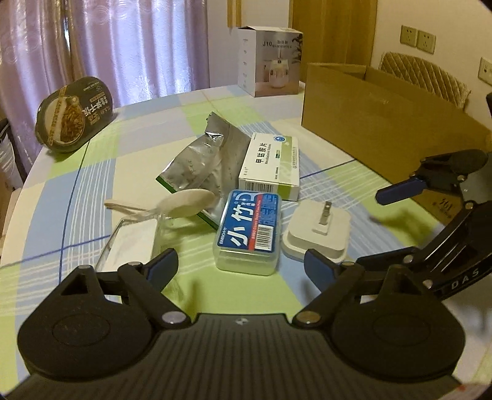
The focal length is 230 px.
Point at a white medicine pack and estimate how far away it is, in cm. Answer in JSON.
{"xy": [270, 166], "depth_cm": 28.2}
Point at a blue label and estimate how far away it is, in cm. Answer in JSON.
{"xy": [250, 221], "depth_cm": 20.7}
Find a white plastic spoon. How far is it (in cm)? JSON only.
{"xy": [188, 202], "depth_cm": 19.8}
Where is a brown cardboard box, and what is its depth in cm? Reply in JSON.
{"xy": [388, 122], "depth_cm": 26.2}
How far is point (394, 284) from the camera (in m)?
0.071
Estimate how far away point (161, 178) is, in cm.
22.0
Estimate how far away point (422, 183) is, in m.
0.168
